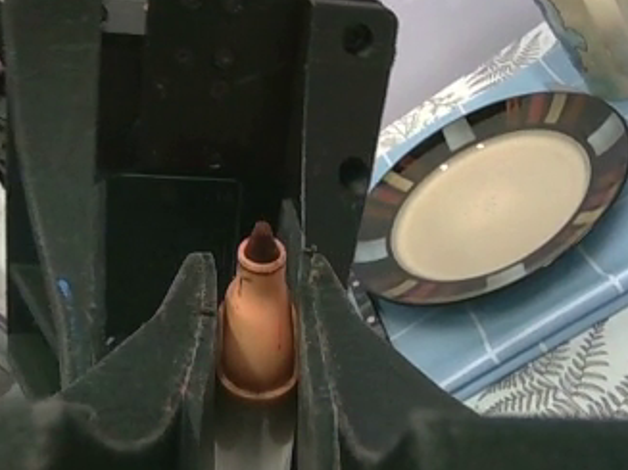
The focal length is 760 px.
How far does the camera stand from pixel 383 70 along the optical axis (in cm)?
18.2

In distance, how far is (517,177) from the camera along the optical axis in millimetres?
580

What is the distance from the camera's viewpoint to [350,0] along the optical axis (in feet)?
0.590

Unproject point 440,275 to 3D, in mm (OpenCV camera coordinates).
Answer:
(89, 28, 543)

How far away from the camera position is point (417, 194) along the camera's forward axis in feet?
2.079

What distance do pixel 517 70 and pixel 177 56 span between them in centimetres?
59.9

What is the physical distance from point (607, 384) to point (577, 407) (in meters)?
0.021

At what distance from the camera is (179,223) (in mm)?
193

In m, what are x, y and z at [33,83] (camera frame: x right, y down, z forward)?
(-0.062, -0.033, 0.161)

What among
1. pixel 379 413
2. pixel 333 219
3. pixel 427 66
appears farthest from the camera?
pixel 427 66

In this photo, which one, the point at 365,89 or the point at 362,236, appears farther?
the point at 362,236

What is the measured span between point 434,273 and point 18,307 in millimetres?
380

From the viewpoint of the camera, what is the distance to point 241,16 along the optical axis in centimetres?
18.1

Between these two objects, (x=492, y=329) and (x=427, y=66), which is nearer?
(x=492, y=329)

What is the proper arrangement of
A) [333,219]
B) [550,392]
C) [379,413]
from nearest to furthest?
[379,413] → [333,219] → [550,392]

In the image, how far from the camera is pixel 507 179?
0.584m

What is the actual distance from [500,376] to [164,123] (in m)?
0.338

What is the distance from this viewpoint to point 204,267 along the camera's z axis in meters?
0.134

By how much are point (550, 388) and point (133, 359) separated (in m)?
0.390

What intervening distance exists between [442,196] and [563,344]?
18.8cm

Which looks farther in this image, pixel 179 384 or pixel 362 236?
pixel 362 236

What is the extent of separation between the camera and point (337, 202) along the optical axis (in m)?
0.177

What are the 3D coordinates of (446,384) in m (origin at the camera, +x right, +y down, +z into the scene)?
(0.079, 0.089, 0.464)
